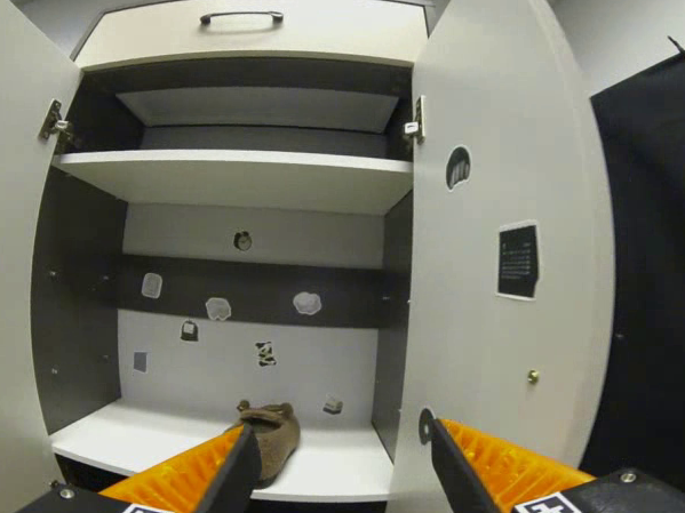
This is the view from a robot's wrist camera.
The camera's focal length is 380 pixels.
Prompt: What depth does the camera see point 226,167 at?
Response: 18.3 inches

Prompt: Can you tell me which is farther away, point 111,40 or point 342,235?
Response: point 342,235

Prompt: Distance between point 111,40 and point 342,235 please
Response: 24.2 inches

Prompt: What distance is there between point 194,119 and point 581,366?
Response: 30.5 inches

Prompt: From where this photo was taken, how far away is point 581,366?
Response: 5.4 inches

